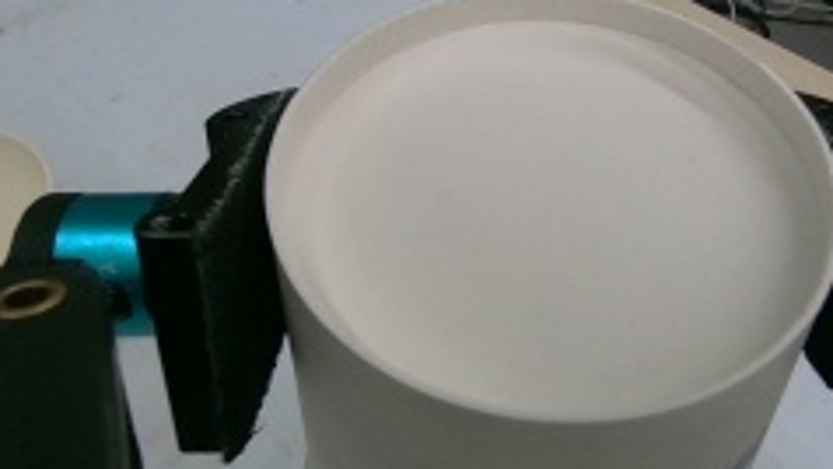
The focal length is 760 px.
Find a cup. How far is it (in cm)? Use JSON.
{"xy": [554, 194], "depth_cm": 8.3}
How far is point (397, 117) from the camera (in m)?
0.090
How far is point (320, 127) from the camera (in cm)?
9.0
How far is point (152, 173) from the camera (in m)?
0.309
